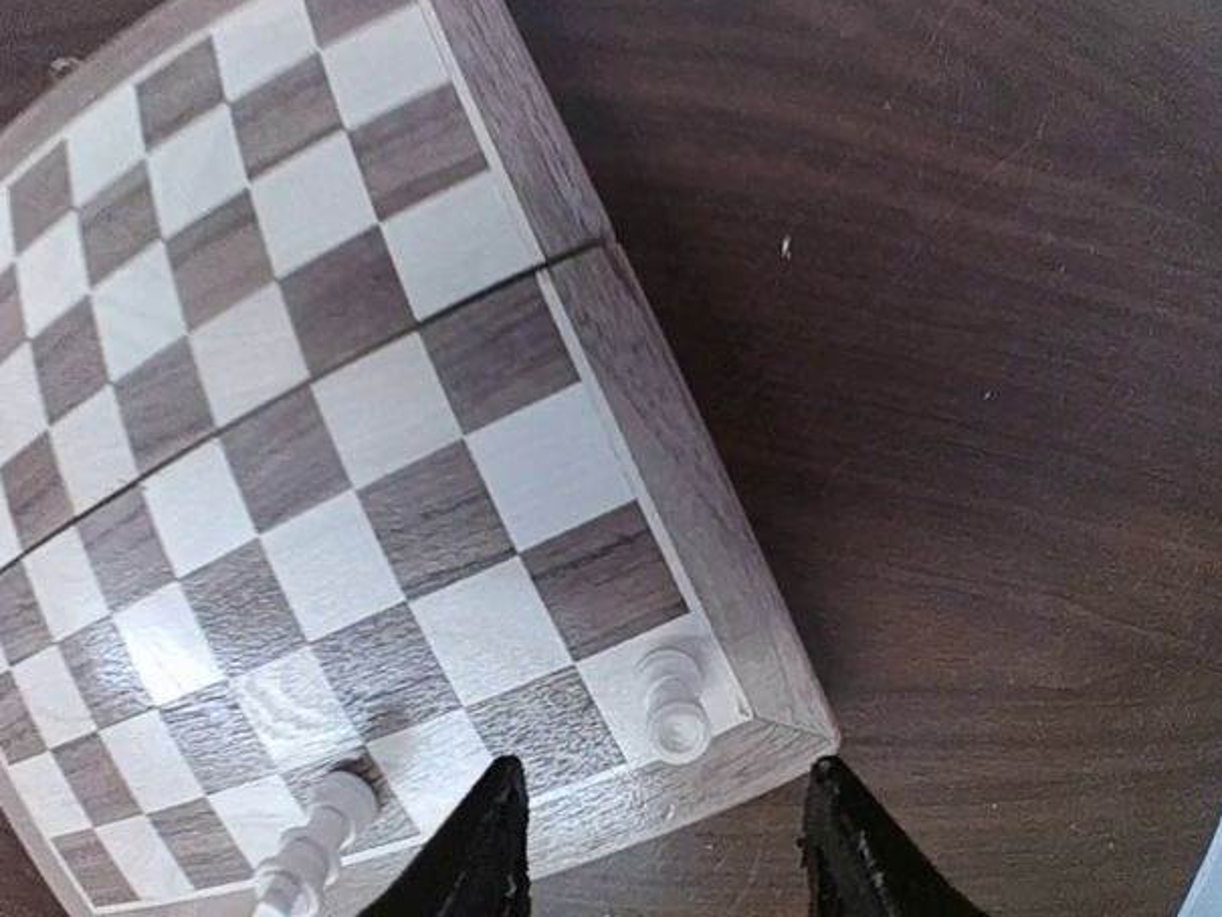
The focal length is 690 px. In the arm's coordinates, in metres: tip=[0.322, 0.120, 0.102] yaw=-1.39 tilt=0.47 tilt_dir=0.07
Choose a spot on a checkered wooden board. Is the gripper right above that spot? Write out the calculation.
Checkered wooden board: at (326, 518)
Where the gripper would land: (654, 691)
Error right in the picture ≈ -0.079 m
Error up in the picture ≈ 0.037 m
Picture right, in the arm's axes = (cos(yaw), sin(yaw)) = (cos(-1.39), sin(-1.39)) = (0.180, -0.984)
Picture up, in the arm's axes = (-sin(yaw), cos(yaw)) = (0.984, 0.180)
Move = error right * picture right + error up * picture up = -0.079 * (0.180, -0.984) + 0.037 * (0.984, 0.180) = (0.022, 0.084) m
New position = tip + move = (0.322, 0.120) + (0.022, 0.084) = (0.344, 0.204) m
Length of the move = sqrt(0.022^2 + 0.084^2) = 0.087 m
Lined up (within 0.02 m)? 0.087 >= 0.02, so no
